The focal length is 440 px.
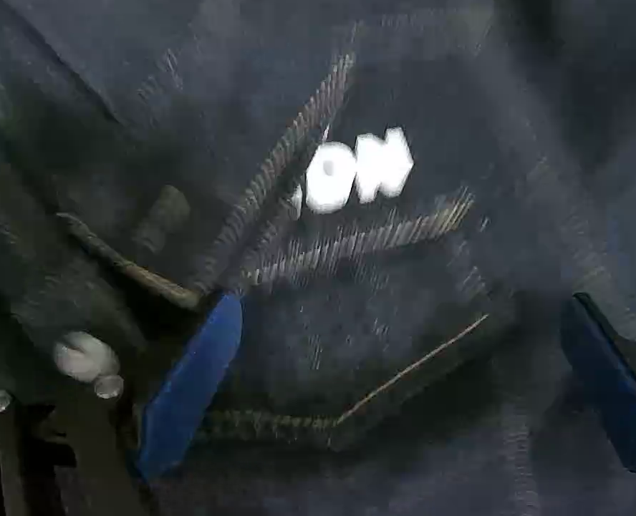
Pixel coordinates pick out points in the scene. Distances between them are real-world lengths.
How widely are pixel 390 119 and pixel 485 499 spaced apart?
0.420 feet

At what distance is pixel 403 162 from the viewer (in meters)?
0.14

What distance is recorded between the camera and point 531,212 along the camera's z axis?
0.14 m

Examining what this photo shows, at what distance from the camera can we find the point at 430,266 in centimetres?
13.4

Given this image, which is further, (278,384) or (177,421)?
(278,384)

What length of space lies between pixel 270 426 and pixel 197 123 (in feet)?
0.31

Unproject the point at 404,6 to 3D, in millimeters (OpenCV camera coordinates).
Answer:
(31, -97, 148)

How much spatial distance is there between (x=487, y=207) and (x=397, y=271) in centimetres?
3.8

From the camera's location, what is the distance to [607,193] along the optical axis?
13.2 centimetres

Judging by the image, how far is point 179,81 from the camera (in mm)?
133

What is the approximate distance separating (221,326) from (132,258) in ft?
0.13

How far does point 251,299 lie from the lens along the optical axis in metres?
0.13

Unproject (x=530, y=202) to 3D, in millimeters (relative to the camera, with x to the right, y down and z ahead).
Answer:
(72, -17, 136)

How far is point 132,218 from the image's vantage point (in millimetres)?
124

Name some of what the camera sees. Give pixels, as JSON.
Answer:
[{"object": "white label", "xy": [365, 172]}, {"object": "metal button", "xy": [79, 354]}]

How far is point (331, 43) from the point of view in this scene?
141mm

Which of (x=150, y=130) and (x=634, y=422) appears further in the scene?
(x=150, y=130)
